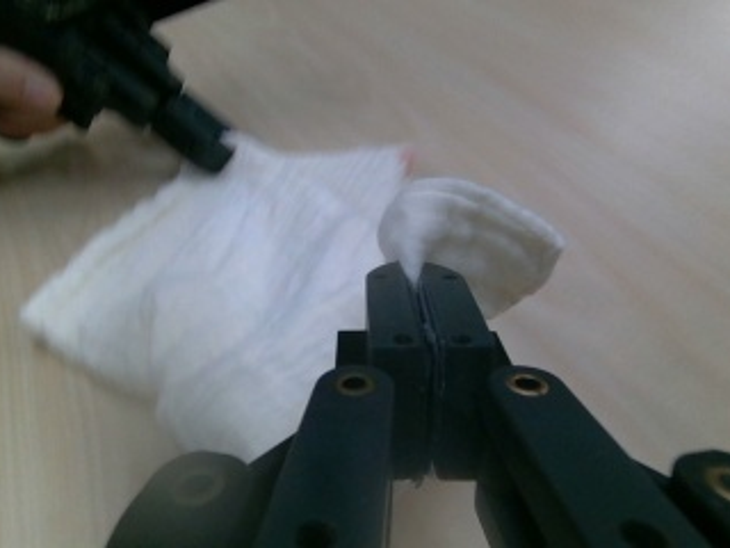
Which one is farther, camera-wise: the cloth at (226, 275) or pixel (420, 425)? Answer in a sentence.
As for the cloth at (226, 275) and pixel (420, 425), the farther away is the cloth at (226, 275).
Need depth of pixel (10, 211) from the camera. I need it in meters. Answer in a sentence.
Looking through the camera, pixel (10, 211) is about 0.301 m away.
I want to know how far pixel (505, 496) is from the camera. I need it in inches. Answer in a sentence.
The range from the camera to pixel (505, 496) is 2.6 in.
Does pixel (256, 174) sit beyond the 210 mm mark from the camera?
Yes
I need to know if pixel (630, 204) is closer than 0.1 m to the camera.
No
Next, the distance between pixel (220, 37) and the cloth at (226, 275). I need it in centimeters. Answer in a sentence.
The distance of pixel (220, 37) from the cloth at (226, 275) is about 27.2 cm.
